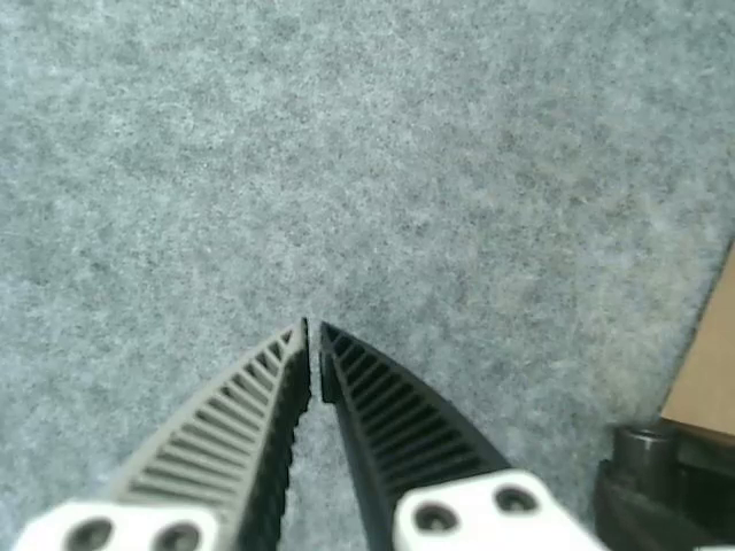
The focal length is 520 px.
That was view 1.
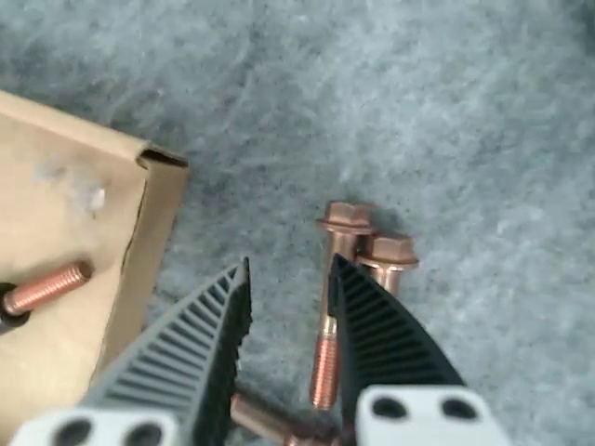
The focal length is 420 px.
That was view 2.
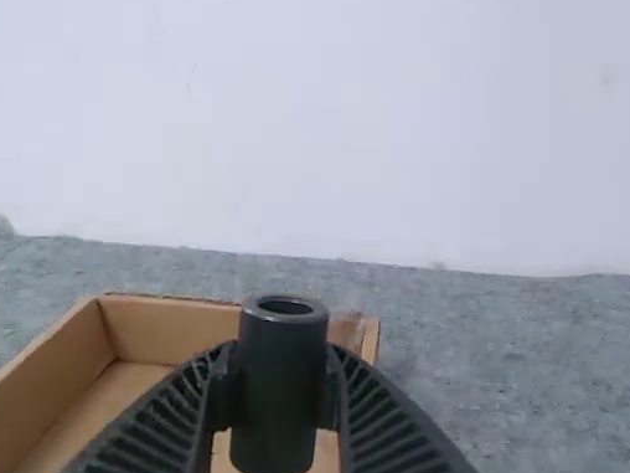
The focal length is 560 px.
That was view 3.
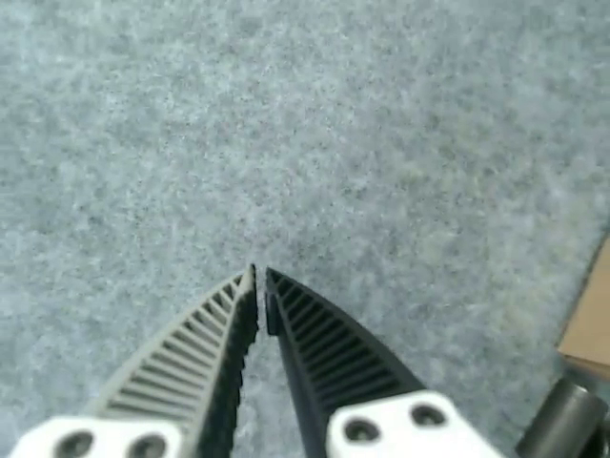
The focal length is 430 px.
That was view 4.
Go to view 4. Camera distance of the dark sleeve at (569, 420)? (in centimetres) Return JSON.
{"answer_cm": 14.8}
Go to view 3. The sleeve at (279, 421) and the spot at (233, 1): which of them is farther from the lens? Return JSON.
{"answer": "spot at (233, 1)"}
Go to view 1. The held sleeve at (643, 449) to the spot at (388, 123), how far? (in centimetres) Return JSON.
{"answer_cm": 12.1}
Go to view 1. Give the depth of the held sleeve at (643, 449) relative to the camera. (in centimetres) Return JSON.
{"answer_cm": 14.8}
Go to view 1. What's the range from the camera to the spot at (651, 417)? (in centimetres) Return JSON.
{"answer_cm": 16.1}
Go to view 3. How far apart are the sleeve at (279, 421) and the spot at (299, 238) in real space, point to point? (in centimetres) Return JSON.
{"answer_cm": 35.4}
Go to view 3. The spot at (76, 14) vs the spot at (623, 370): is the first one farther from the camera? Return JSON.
{"answer": true}
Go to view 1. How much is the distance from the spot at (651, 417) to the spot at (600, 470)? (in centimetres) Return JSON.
{"answer_cm": 2.4}
